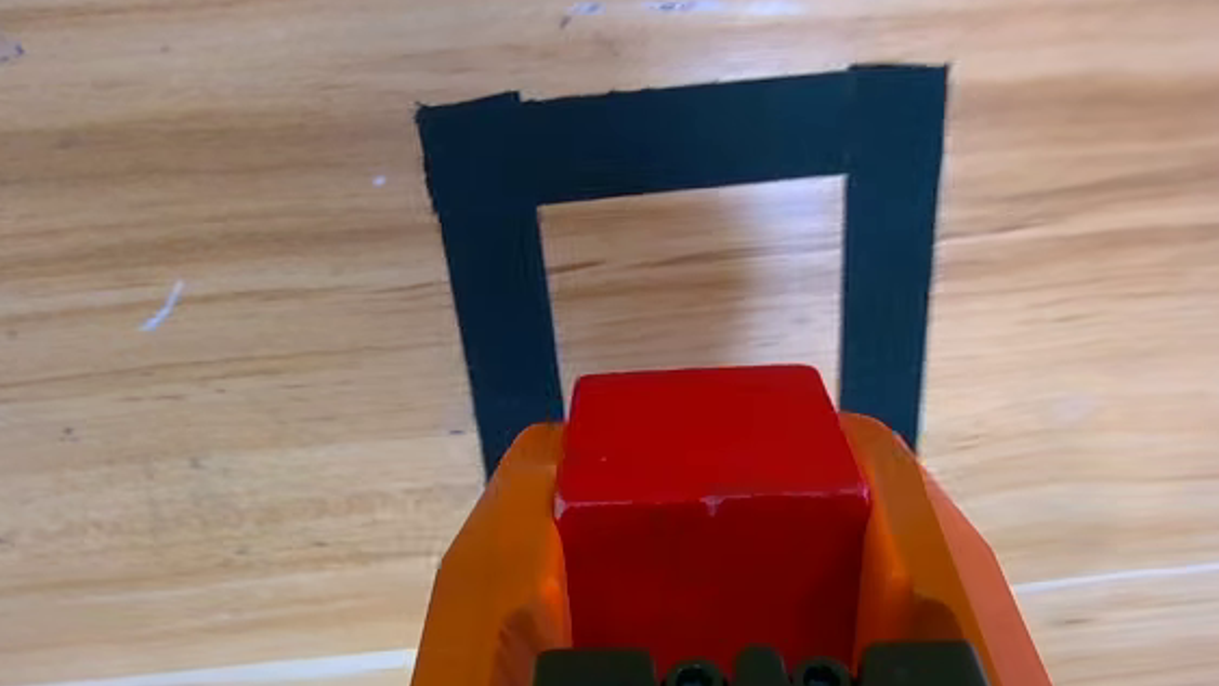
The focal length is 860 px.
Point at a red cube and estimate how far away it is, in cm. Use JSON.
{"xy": [711, 494], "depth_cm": 10.6}
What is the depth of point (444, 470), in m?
0.195
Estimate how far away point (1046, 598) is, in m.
0.225
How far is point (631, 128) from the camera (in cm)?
16.5
